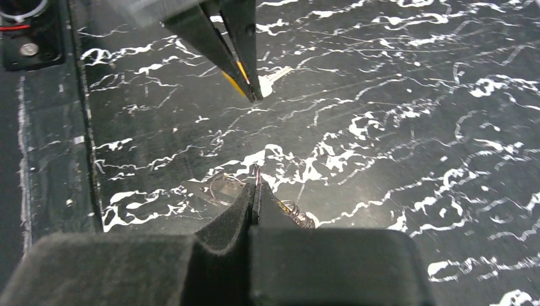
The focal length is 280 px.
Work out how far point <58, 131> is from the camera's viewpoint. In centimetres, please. 33.1 centimetres
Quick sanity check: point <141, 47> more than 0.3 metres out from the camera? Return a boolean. True
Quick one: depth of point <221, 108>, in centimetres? 35.2 centimetres
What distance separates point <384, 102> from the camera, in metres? 0.370 metres
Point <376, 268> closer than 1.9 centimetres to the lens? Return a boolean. False
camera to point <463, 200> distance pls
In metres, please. 0.334 metres
